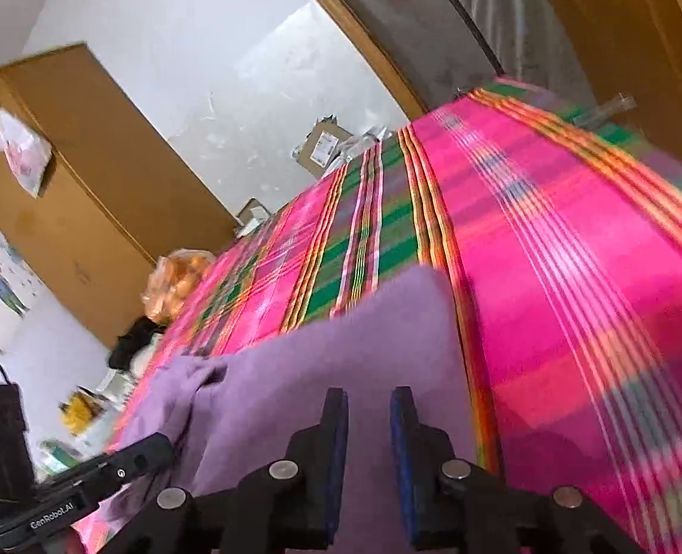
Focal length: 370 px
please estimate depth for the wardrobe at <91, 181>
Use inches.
45
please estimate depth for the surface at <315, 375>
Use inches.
8
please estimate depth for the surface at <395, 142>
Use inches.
24
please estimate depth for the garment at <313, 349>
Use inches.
9
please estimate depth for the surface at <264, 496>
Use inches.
3
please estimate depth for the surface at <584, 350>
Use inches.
5
